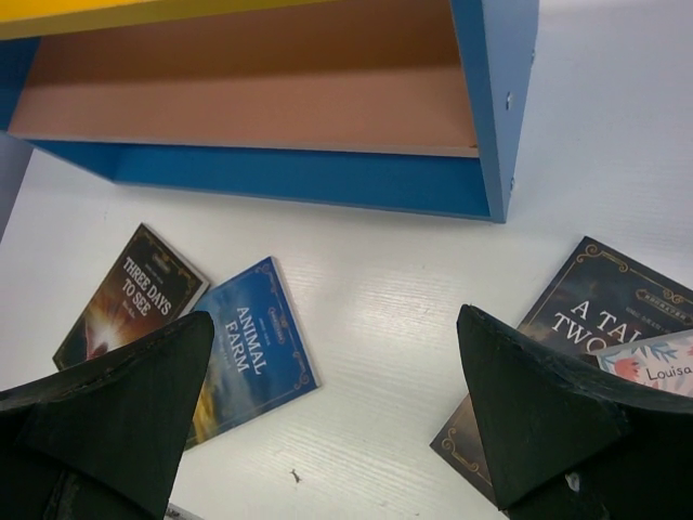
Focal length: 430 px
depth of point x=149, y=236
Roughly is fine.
~51 cm
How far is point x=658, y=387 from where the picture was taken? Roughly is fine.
~26 cm
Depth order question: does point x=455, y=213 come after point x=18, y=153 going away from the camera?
no
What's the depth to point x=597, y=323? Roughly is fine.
~31 cm
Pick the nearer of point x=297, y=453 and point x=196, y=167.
point x=297, y=453
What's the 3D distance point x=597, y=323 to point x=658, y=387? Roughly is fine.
~6 cm
